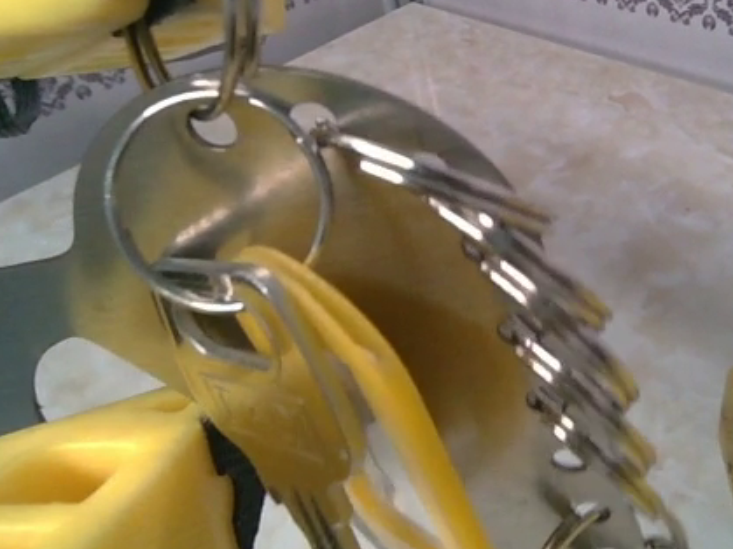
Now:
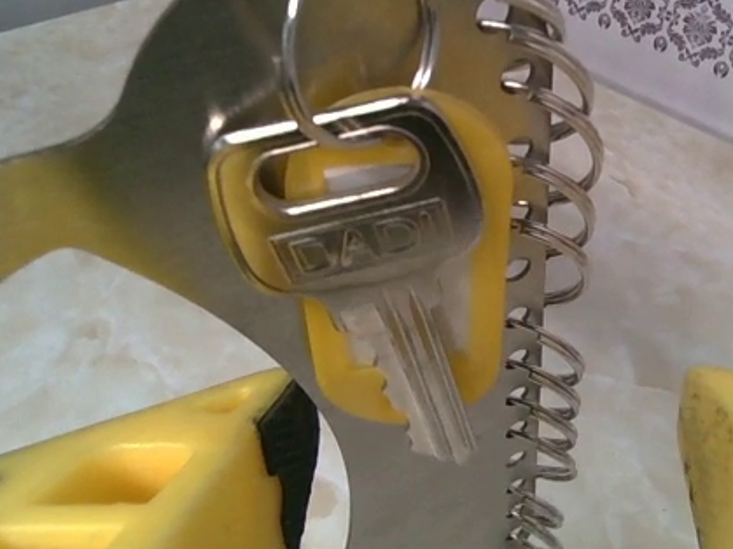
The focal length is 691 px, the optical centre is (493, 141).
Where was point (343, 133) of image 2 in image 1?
moved
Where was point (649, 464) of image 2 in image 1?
out of view
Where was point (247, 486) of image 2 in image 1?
on the gripper
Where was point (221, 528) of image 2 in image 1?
on the gripper
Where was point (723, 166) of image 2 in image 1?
out of view
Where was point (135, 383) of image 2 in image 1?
hidden
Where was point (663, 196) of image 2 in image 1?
out of view
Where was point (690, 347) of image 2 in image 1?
out of view
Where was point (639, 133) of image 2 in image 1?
out of view
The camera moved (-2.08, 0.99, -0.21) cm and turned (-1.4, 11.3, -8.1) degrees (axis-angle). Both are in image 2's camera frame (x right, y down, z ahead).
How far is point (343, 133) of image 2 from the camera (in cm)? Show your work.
Same point in image 1: it moved, so can't triangulate
Depth by eye ≈ 7.3 cm
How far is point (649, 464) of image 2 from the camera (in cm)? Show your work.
Same point in image 1: out of view, so can't triangulate
Depth by eye ≈ 33.7 cm
